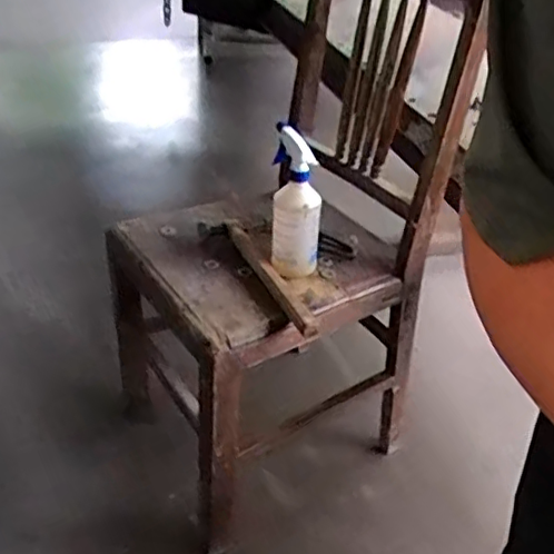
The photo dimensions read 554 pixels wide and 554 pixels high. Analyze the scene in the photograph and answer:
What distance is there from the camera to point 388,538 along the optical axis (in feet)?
3.992

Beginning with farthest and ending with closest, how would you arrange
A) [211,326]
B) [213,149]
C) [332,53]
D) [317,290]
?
[213,149]
[332,53]
[317,290]
[211,326]

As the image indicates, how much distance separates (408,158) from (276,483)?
2.009 ft

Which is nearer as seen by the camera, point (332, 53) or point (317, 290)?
point (317, 290)

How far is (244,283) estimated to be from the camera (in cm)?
100.0

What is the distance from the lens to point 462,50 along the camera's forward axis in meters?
0.885

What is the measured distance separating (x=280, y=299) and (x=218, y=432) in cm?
21.3

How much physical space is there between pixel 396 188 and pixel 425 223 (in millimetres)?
97

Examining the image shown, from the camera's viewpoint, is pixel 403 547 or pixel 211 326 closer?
pixel 211 326

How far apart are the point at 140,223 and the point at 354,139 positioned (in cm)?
39.2

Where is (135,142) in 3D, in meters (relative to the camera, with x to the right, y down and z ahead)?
(-0.478, -0.451, 2.222)

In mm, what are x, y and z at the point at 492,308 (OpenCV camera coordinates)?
(123, 18, 378)

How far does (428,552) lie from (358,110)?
0.802 meters

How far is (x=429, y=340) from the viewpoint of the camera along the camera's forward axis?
5.333 ft

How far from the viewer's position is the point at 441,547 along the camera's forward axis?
1.224 meters

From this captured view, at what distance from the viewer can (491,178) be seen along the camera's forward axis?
0.332m

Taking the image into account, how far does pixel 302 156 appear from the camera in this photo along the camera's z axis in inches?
36.80

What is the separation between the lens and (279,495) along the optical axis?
118.0cm

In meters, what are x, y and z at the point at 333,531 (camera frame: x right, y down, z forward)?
(0.101, 0.458, 1.195)

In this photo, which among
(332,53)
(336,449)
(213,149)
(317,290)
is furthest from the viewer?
(213,149)

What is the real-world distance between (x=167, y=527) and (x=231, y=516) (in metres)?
0.240

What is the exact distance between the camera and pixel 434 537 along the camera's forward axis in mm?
1237

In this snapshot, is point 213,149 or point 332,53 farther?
point 213,149
